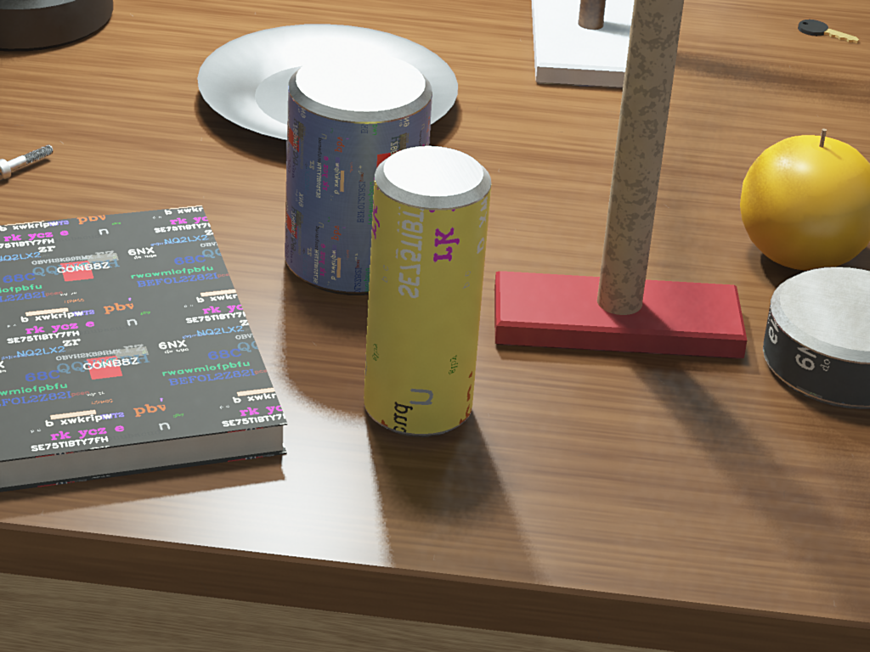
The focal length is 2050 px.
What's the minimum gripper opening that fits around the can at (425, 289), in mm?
~52 millimetres.
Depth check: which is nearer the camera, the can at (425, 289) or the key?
The can.
